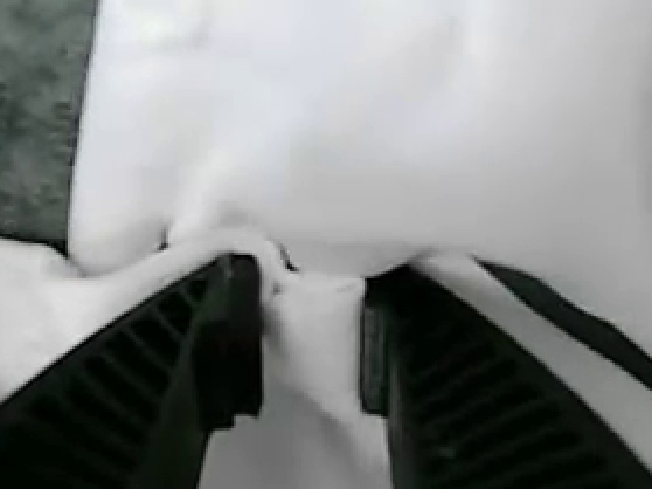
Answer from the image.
Less than 10 centimeters between the lens and the surface at <157, 134>? (yes/no)
=> no
Could you tell me how far apart the surface at <75, 483> and the surface at <501, 438> really are (cm)? Round it.
=> 4 centimeters
What's the camera depth reading for the surface at <424, 328> (cm)? Round it.
=> 13 centimeters
Could you check if the surface at <150, 305> is closer to the camera than 20 centimeters? (yes/no)
=> yes
Of the surface at <326, 251> and the surface at <75, 483>, which is a longer way from the camera?
=> the surface at <326, 251>
Compute the norm of the vector from the surface at <326, 251> to the surface at <424, 328>. Give it in cm. Round it.
=> 2 centimeters
In this picture, how far from the camera is the surface at <171, 424> (cm)? Round it.
=> 12 centimeters
